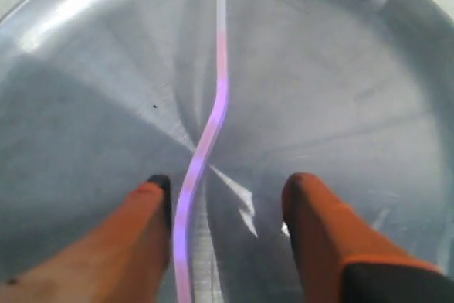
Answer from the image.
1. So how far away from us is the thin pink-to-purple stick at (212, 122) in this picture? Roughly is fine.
177 mm
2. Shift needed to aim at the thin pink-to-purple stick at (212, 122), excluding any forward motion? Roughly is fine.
9 mm to the left and 1 mm up
